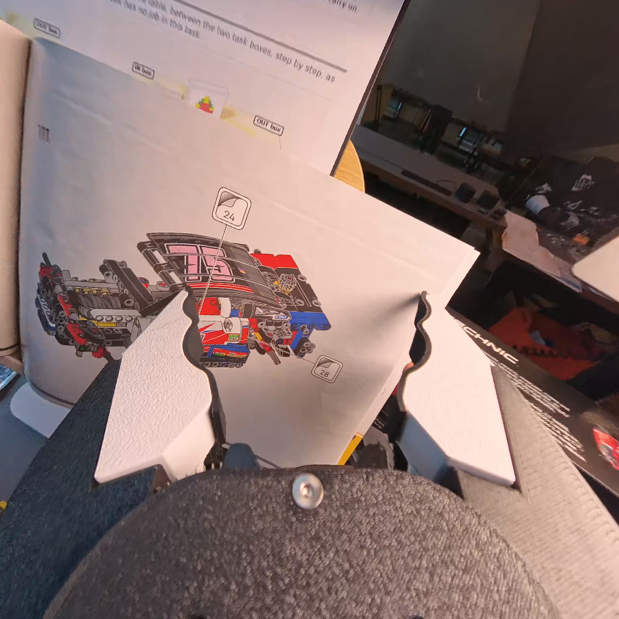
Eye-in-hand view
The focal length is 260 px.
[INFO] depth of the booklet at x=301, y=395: 16.4 cm
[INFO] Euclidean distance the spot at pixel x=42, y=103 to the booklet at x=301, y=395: 20.9 cm
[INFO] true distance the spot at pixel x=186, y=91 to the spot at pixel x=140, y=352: 13.6 cm
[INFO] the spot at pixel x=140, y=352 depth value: 8.6 cm
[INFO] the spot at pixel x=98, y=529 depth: 4.8 cm
